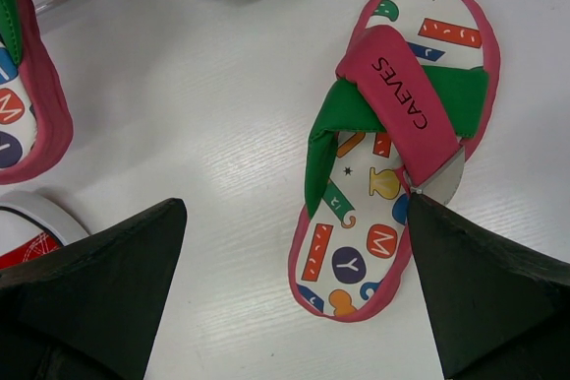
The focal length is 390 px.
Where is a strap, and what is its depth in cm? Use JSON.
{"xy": [386, 72], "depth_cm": 21.8}
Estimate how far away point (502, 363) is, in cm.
7.8
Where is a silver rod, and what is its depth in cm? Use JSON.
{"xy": [49, 4], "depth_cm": 35.4}
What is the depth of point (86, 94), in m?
0.353
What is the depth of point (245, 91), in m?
0.324
